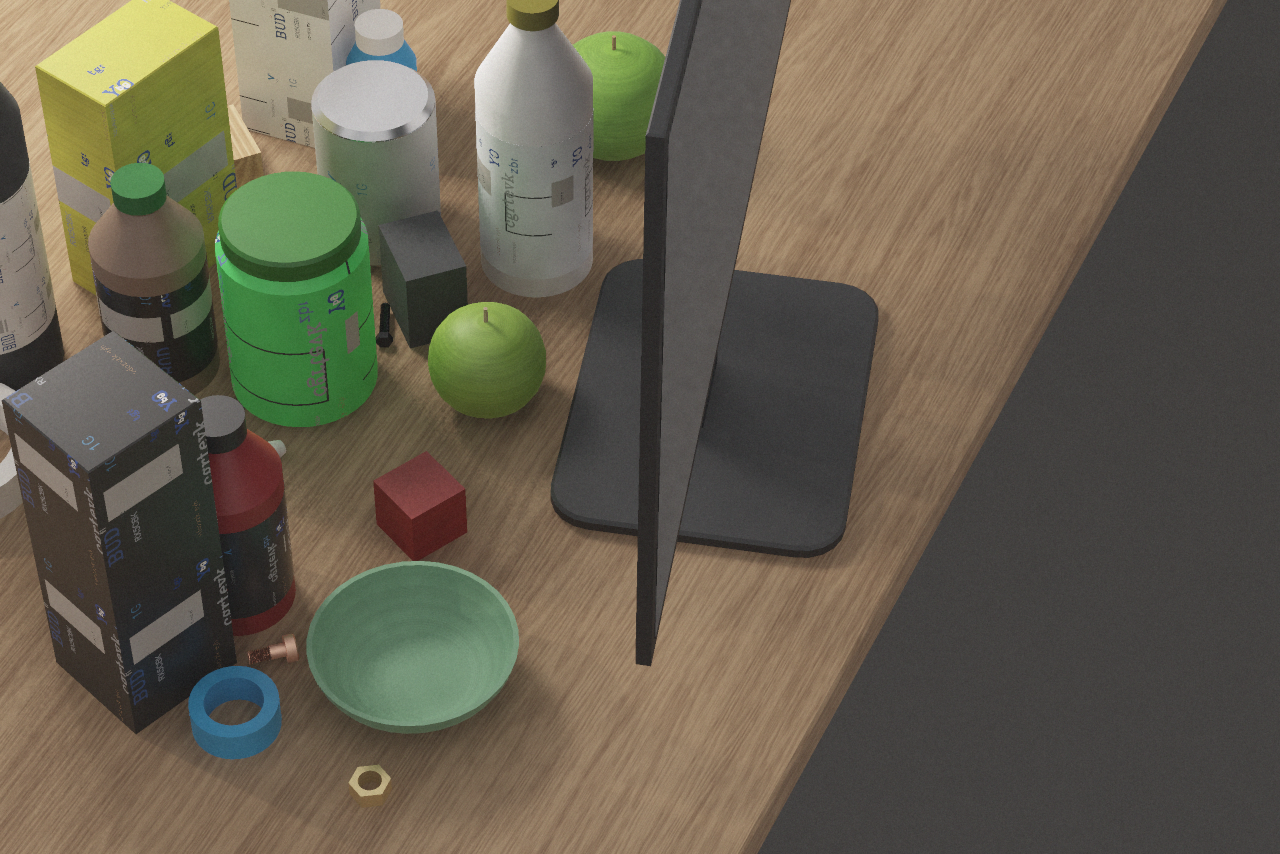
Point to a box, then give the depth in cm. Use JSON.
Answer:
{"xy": [123, 528], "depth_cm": 145.1}

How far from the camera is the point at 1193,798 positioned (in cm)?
267.0

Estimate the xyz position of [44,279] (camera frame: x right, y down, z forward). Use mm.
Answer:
(-344, -85, 1691)

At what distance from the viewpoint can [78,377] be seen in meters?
1.450

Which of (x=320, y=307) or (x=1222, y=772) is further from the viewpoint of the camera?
(x=1222, y=772)

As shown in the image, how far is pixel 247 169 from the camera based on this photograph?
1840mm

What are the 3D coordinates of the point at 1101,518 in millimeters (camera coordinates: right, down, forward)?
(458, 91, 2904)

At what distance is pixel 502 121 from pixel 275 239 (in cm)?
15.7

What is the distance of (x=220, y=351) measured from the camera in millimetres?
1755

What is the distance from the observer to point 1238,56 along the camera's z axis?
340.0cm

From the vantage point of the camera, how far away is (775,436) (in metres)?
1.700

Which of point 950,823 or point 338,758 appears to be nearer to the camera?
point 338,758

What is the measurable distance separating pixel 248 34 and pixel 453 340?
0.283m

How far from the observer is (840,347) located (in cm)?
175.0

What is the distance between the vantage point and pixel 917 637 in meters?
2.796

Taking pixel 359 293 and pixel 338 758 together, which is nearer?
pixel 338 758

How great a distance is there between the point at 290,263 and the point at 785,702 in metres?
0.364

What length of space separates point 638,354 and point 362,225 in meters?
0.190
